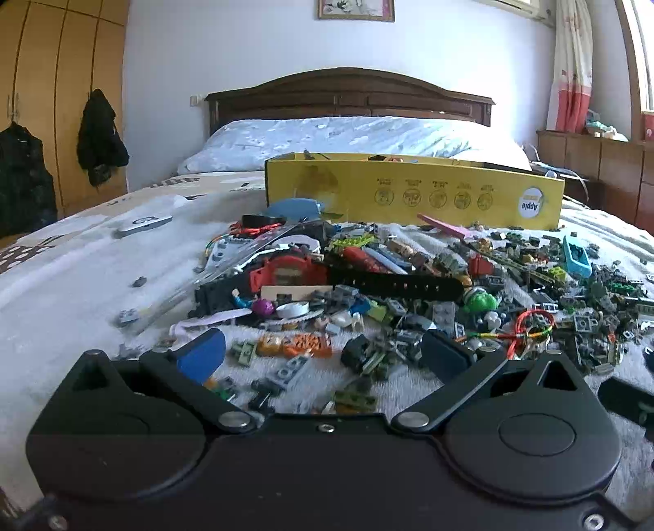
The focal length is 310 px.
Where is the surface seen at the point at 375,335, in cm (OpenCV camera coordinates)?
(3.2, 5.1, 19.2)

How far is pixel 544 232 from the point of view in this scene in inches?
16.35

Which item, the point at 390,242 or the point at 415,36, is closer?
the point at 390,242

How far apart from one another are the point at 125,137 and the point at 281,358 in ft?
9.415

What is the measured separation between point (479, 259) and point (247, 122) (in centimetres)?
183.1

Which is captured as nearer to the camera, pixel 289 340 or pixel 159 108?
pixel 289 340

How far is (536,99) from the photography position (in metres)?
1.798

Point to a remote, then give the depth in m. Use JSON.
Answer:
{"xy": [143, 225], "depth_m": 0.442}

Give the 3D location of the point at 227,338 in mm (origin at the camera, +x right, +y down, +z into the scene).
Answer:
(-63, 52, 184)

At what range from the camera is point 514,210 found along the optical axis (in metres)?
0.423

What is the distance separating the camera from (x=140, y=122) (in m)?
2.089

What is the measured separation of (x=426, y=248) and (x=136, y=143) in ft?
8.927

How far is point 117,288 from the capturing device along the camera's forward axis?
0.238 meters

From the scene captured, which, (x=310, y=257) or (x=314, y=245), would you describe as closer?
(x=310, y=257)

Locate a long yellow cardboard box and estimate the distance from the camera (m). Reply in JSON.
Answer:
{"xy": [413, 192], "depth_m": 0.414}

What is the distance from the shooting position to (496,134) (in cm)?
141.5

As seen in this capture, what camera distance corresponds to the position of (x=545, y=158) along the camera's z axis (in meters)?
1.846

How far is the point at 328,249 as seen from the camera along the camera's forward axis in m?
0.309

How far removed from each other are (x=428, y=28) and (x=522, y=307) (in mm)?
2395
